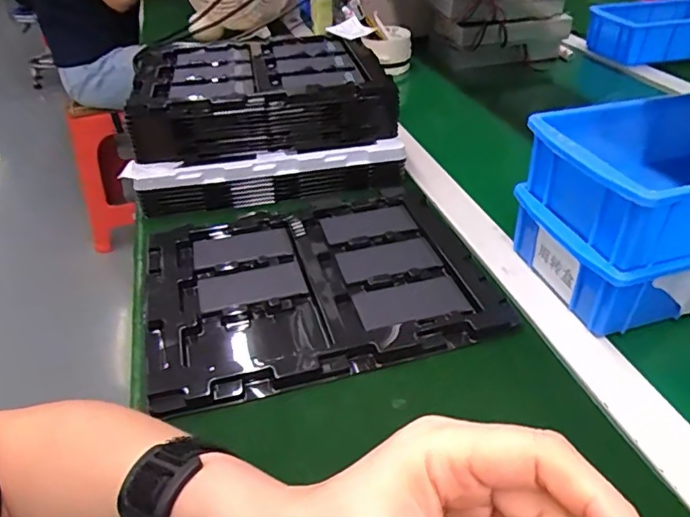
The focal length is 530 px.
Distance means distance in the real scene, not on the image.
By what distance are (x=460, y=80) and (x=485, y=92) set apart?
56 millimetres

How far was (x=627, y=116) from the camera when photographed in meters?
0.44

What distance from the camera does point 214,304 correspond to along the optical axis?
0.43m

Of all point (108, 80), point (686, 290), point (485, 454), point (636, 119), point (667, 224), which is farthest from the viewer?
point (108, 80)

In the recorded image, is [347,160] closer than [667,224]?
No

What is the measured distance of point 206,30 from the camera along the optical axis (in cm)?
97.2

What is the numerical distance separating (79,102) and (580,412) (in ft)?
5.21

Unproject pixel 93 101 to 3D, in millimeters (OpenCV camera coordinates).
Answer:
(-708, -442, 1502)

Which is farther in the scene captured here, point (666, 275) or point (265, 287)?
point (265, 287)

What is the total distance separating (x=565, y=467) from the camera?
15.9 centimetres

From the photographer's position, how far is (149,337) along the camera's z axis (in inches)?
16.18

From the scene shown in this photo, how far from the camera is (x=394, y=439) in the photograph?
19.1 centimetres

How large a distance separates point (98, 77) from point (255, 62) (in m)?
1.00

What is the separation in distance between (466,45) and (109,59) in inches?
39.32

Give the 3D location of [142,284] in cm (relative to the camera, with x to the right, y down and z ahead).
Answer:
(-17.6, 2.3, 46.5)

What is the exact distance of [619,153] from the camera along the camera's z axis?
475 millimetres

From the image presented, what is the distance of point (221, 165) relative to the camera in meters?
0.55

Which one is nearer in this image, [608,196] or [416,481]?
[416,481]

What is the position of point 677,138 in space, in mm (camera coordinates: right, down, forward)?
(294, -106, 471)

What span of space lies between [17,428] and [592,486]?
0.962 ft

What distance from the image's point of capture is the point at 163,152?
1.773ft

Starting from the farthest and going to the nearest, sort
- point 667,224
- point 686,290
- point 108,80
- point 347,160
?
1. point 108,80
2. point 347,160
3. point 686,290
4. point 667,224

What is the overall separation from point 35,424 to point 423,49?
0.82 meters
